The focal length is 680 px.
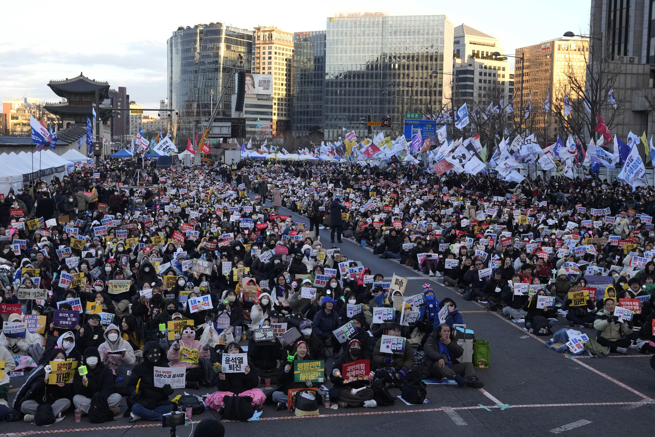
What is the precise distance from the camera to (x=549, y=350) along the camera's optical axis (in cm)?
1276

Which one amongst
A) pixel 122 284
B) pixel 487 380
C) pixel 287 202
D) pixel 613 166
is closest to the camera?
pixel 487 380

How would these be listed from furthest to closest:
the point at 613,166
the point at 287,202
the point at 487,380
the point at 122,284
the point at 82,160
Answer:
the point at 82,160
the point at 287,202
the point at 613,166
the point at 122,284
the point at 487,380

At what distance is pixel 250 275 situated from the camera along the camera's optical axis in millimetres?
15844

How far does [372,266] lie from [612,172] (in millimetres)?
23233

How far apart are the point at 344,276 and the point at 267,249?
118 inches

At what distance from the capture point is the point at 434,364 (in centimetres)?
1084

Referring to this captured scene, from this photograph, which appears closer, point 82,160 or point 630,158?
point 630,158

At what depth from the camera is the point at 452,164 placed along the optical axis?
34.4 m

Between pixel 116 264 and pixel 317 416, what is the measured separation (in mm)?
8090

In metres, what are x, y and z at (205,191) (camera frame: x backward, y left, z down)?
(-37.34, 6.74, -1.50)

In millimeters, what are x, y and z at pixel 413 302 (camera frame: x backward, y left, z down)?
(-12742, -1618, 1589)

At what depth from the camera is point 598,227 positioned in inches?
883

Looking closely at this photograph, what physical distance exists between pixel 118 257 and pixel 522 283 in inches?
377

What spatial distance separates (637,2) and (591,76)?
1028 inches

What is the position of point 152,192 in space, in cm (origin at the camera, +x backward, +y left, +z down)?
(-3278, 850, -125)

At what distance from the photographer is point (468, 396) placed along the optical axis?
33.6 feet

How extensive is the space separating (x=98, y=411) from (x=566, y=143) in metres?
29.4

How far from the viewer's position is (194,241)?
67.1 ft

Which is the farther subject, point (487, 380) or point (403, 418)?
point (487, 380)

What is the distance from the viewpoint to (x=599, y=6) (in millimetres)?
64000

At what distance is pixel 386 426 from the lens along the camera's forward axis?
29.6 feet

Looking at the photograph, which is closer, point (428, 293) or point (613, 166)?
point (428, 293)
